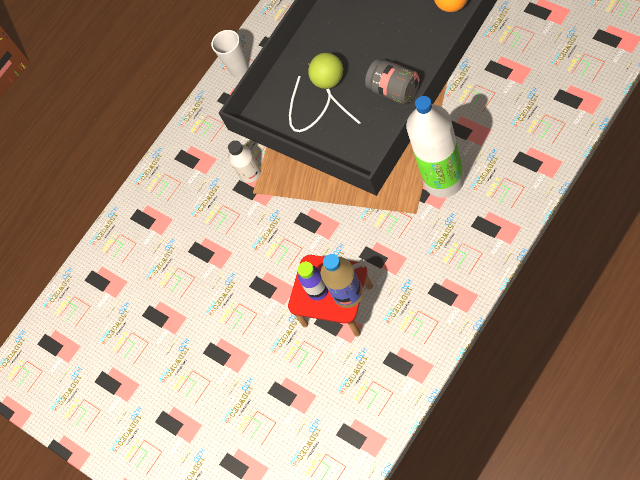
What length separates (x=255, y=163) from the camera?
8.188 feet

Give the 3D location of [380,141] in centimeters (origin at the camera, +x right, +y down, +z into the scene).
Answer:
(13.3, -21.6, 249.4)

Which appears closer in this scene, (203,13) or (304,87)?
(304,87)

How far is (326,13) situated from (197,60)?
90.9 centimetres

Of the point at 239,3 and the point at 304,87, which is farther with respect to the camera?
the point at 239,3

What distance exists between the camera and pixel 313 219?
8.048 ft

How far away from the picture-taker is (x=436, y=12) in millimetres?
2605

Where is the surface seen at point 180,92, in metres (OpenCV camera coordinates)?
(-0.424, -0.448, 3.458)

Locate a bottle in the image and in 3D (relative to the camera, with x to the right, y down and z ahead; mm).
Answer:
(341, 281), at (40, 78, 2140)

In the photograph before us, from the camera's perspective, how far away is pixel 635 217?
295.7 cm

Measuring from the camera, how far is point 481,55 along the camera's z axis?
99.71 inches

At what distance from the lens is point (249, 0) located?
11.640 feet

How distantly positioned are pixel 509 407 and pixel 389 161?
2.540ft

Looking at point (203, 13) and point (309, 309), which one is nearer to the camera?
point (309, 309)

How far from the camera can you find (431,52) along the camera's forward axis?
2562 mm

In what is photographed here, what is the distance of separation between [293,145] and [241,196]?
0.171m

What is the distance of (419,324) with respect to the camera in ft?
7.535

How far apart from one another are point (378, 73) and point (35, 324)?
0.931 m
